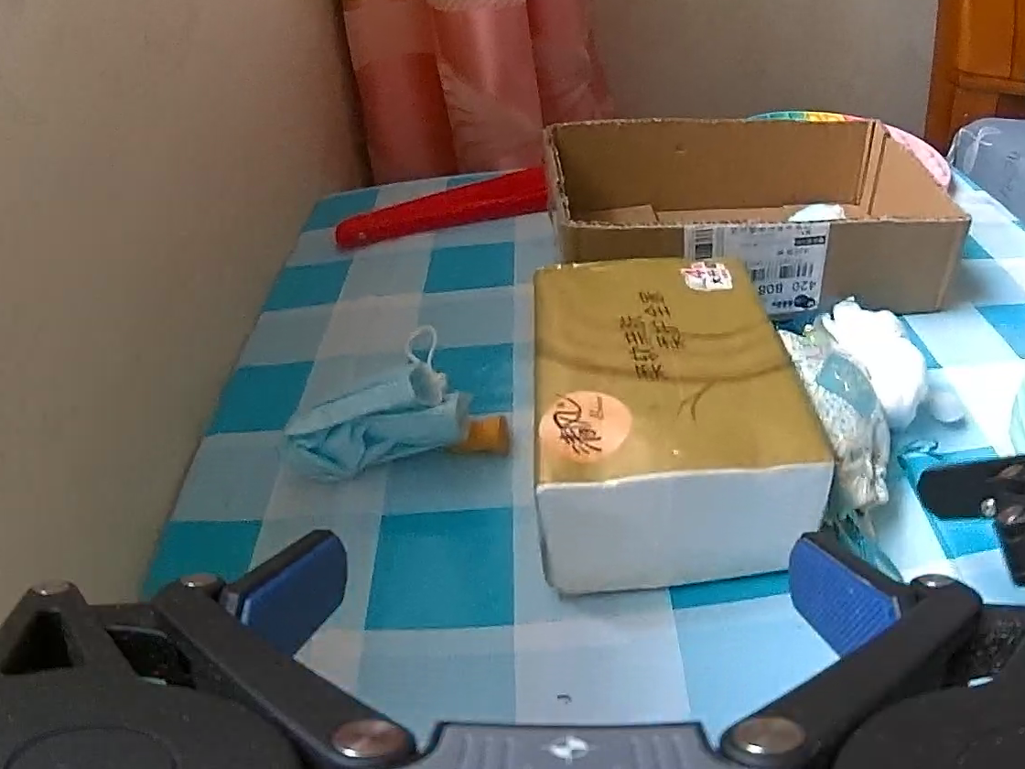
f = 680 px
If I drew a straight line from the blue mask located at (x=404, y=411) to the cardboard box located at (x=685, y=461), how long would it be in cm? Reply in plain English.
approx 12.1 cm
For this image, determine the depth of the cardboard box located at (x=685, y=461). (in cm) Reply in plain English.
It's roughly 20.6 cm from the lens.
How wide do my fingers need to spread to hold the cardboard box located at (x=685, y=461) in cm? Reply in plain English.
Around 9.4 cm, I'd say.
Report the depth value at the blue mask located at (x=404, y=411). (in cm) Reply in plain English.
The blue mask located at (x=404, y=411) sits about 27.1 cm away.
